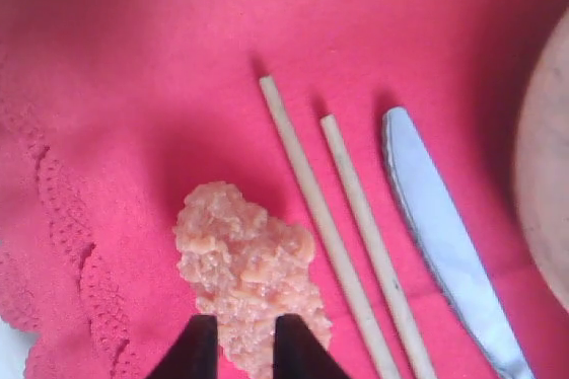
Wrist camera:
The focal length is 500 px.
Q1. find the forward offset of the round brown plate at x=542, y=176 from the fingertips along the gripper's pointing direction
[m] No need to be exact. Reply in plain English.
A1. Projected onto the approach axis, the distance from the fingertips to the round brown plate at x=542, y=176 comes to 0.05 m.

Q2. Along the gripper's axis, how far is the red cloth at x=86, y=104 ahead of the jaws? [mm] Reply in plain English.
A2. To be level with the red cloth at x=86, y=104, the gripper must still advance 67 mm.

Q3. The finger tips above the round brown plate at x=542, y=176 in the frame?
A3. No.

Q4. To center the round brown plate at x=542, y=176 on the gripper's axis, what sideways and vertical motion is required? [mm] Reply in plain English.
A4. In gripper coordinates, pointing the fingers straight at the round brown plate at x=542, y=176 calls for a shift of 98 mm to the right and 26 mm up.

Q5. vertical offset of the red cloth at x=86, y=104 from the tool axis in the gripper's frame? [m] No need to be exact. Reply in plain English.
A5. The up/down offset of the red cloth at x=86, y=104 from the tool axis, in the gripper's own frame, is 0.05 m up.

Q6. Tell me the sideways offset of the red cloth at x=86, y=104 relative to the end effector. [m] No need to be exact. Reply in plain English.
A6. The off-center distance of the red cloth at x=86, y=104 from the gripper centerline is 0.05 m to the left.

